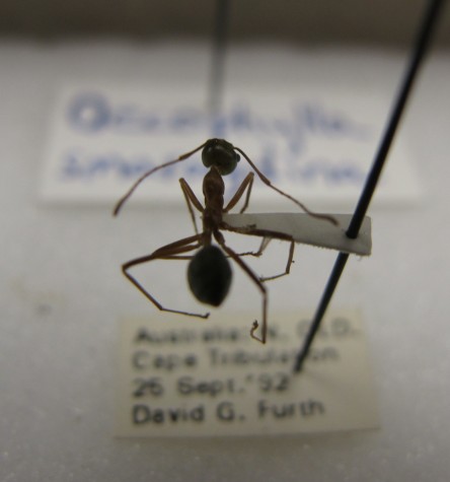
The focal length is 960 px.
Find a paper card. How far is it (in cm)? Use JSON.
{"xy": [248, 120], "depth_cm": 6.5}
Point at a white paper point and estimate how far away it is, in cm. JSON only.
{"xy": [309, 229], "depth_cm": 4.3}
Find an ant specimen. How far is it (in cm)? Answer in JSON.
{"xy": [213, 222], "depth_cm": 4.9}
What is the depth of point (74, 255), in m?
0.057
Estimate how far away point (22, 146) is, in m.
0.063
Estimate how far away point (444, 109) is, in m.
0.066
